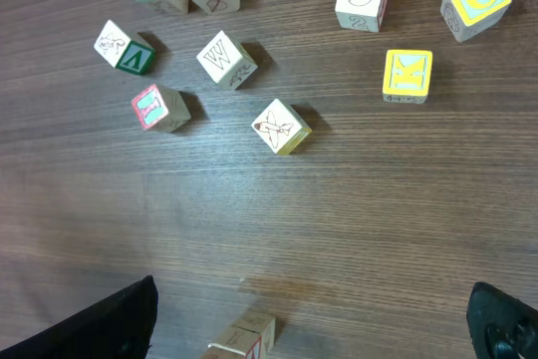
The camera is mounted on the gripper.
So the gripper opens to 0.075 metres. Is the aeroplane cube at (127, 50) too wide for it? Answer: no
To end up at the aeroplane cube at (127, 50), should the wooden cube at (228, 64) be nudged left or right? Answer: left
